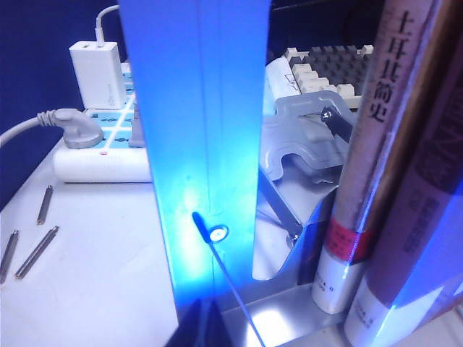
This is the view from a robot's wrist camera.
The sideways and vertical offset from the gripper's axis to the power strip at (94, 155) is 12.6 cm to the left and 5.4 cm down.
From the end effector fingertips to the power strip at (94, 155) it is 25.2 cm.
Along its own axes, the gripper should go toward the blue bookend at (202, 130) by 0.1 cm to the left and 4.3 cm up.
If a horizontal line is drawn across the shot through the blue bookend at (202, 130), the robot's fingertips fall below it.
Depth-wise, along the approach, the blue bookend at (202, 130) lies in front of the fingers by 2.7 cm.
